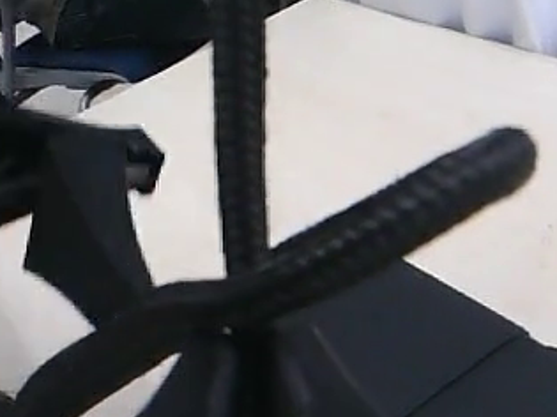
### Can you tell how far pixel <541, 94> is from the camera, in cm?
That's 62.0 cm.

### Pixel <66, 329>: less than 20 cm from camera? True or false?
False

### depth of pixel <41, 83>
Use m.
The depth is 1.509 m.

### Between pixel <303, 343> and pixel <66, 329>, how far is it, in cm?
My estimate is 41.9 cm.

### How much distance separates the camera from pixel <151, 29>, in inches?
Close to 53.8 in.

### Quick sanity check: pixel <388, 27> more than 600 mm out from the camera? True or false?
True

